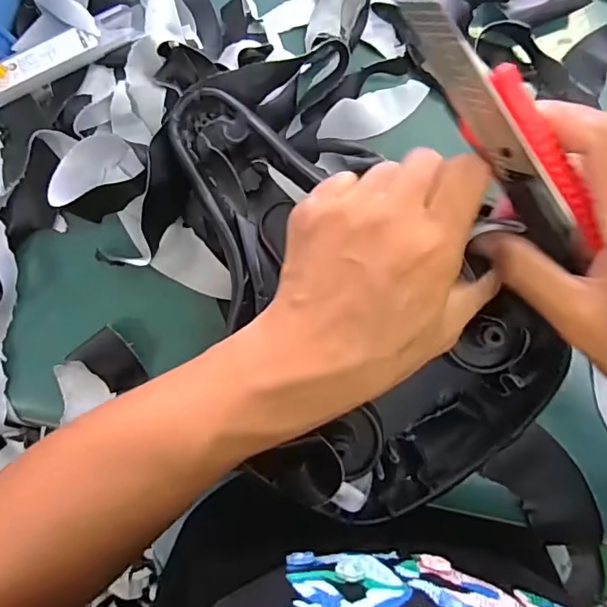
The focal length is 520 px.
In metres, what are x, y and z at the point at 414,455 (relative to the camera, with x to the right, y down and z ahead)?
(0.056, 0.076, 0.294)

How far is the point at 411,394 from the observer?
0.321 m

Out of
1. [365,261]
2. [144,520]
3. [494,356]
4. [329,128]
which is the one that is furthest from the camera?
[329,128]

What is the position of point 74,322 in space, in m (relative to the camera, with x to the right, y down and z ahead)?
(-0.150, 0.011, 0.331)

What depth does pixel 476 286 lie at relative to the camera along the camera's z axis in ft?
0.772

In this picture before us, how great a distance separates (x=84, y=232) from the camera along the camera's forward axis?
33.2cm

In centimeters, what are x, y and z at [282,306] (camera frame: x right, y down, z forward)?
(-1.0, 0.0, 22.5)

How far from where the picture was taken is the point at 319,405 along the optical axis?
0.719ft

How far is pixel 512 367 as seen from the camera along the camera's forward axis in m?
0.273

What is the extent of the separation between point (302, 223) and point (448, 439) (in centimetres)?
15.0

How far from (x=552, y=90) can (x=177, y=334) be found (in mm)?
284

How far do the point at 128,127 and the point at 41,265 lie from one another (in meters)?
0.110

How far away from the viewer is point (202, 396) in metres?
0.224

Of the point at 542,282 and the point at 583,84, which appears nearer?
the point at 542,282

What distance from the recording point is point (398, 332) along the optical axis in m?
0.209

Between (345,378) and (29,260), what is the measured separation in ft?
0.795

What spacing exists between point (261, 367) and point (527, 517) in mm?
205

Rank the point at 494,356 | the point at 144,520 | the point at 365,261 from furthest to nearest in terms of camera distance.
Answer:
the point at 494,356 → the point at 144,520 → the point at 365,261

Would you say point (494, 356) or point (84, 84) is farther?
point (84, 84)

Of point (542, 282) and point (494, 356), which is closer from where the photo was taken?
point (542, 282)

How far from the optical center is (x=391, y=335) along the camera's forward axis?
20.8 cm

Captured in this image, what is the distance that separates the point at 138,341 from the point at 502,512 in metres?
0.238

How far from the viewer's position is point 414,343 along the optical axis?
0.216 metres
